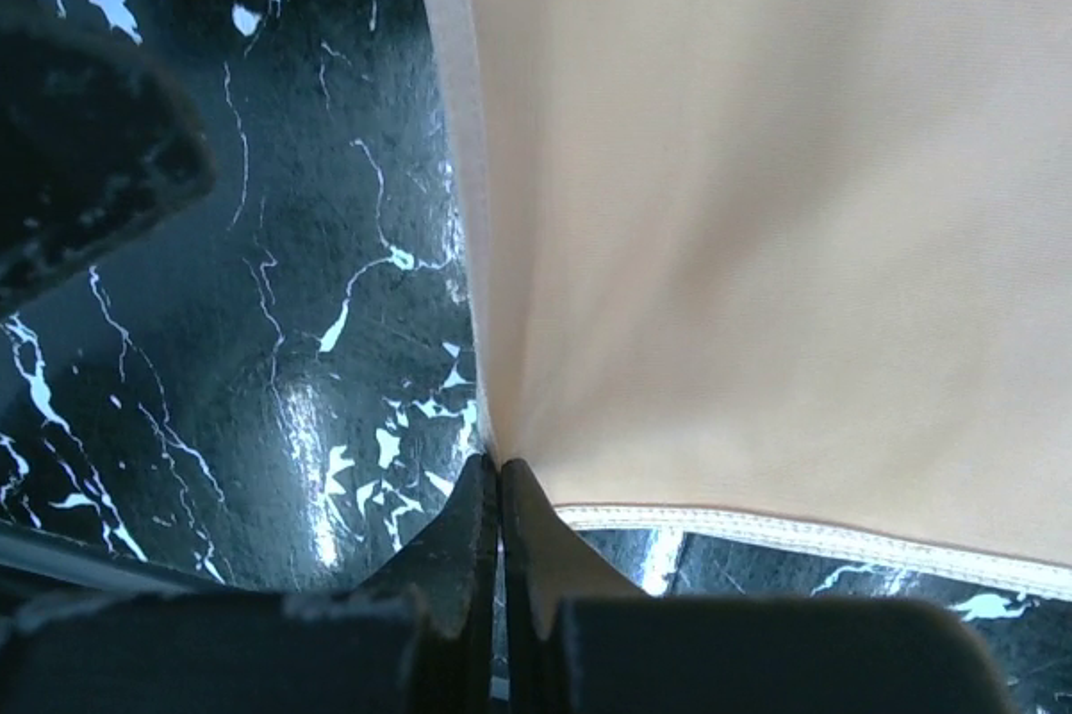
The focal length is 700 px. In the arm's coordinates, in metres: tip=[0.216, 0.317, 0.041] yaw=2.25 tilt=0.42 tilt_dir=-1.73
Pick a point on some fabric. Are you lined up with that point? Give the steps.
Fabric: pixel (764, 175)
Spot straight below the gripper: (531, 406)
Error right in the image: about 0.044 m
Error up in the image: about 0.058 m
Image right, in the arm's axes = (cos(yaw), sin(yaw)) = (cos(2.25), sin(2.25)) = (-0.628, 0.778)
Image up, in the arm's axes = (-sin(yaw), cos(yaw)) = (-0.778, -0.628)
Move = error right * image right + error up * image up = 0.044 * (-0.628, 0.778) + 0.058 * (-0.778, -0.628) = (-0.073, -0.002) m
Target = tip + move = (0.216, 0.317) + (-0.073, -0.002) = (0.143, 0.315) m
Length of the move = sqrt((-0.073)^2 + (-0.002)^2) = 0.073 m
Lined up (within 0.02 m)? 0.073 >= 0.02, so no
